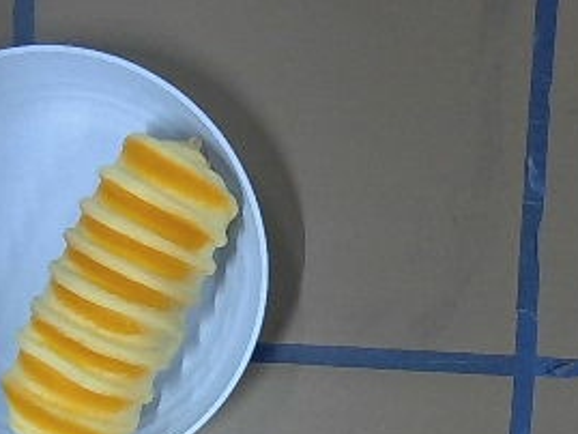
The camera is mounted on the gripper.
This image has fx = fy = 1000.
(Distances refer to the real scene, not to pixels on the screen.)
> Based on this photo, what's the distance between the point at [207, 3] and the point at [407, 209]?
0.133 m.
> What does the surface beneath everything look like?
Brown surface with blue lines
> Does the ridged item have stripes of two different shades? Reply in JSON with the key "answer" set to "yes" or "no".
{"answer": "yes"}
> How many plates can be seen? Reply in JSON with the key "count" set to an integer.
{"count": 1}
> Are the camera and the bread located at [121, 299] less than 0.7 m apart? (Y/N)
Y.
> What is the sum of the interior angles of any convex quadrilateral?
The interior angles of a convex quadrilateral add up to 360 degrees.
> I want to know how far the point at [258, 172] is from the bread located at [121, 299].
0.090 m.
> Camera distance of the point at [258, 172]?
0.479 m.
